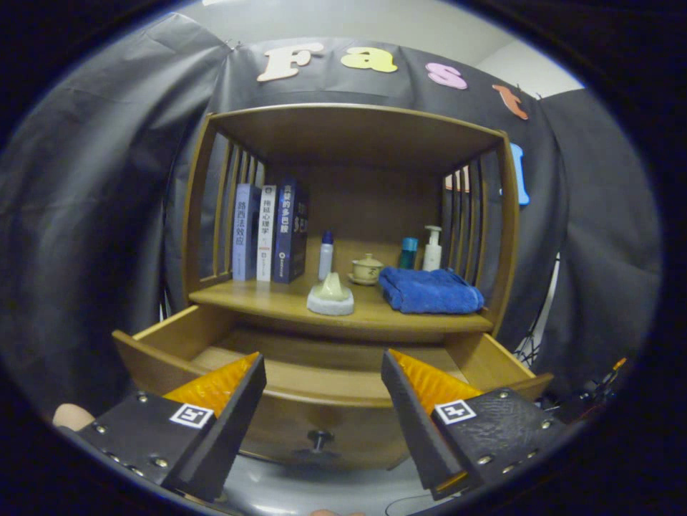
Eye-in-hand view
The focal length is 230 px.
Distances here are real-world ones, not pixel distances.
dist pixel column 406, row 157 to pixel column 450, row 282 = 14 in.
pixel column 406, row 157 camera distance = 21 in.
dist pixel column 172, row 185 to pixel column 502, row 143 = 36 in.
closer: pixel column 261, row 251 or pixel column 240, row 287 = Pixel column 240, row 287.
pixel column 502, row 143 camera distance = 12 in.
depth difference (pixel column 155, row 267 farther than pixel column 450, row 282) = 5 in.
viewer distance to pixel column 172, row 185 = 24 in.
